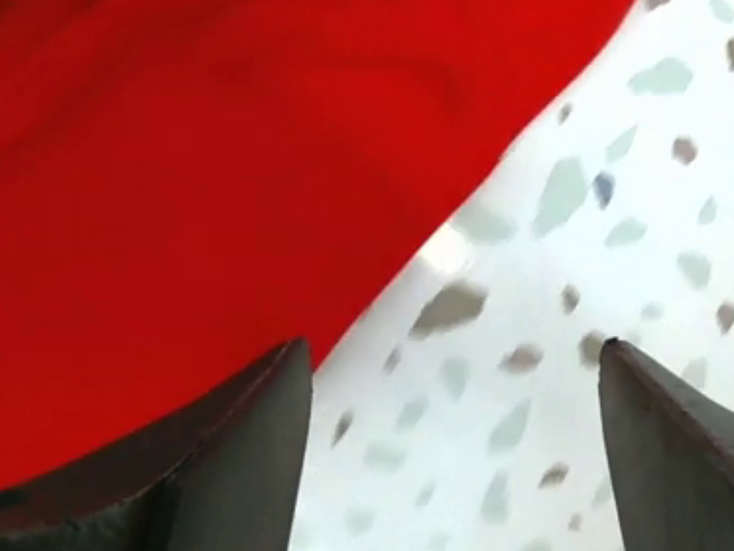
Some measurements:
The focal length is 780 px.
- point (85, 304) camera depth: 21 cm
- depth at point (607, 262): 25 cm
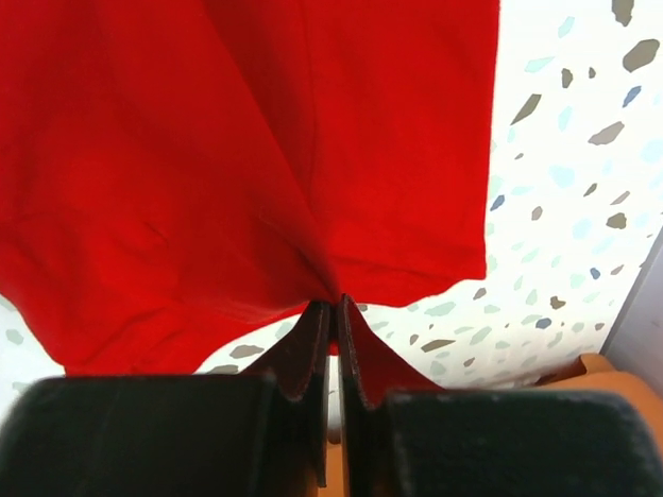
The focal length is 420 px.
- point (15, 223) camera depth: 17 cm
- depth at point (309, 478): 7 cm
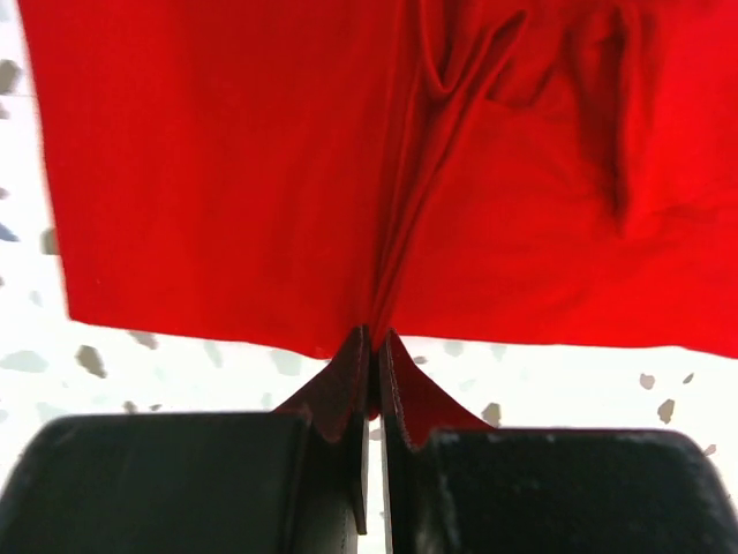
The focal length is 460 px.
- point (118, 237) camera depth: 19 cm
- depth at point (464, 476): 3 cm
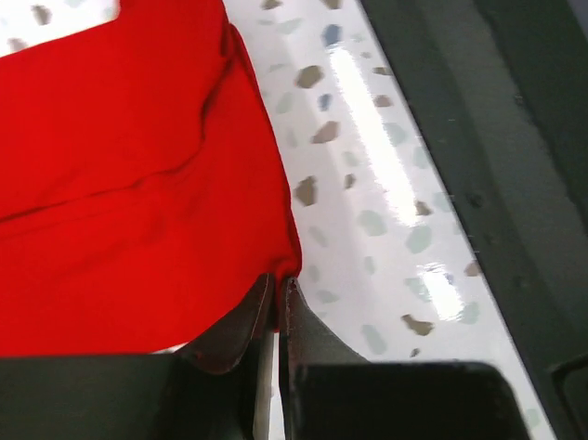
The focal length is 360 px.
- point (454, 161) camera depth: 23 cm
- depth at point (516, 248): 22 cm
